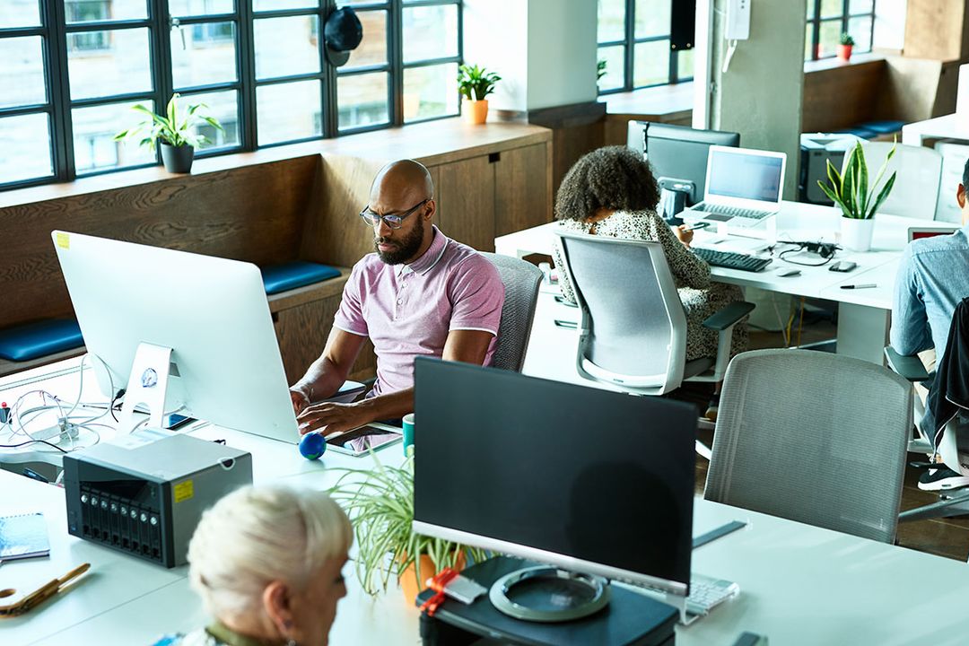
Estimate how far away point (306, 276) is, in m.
5.684
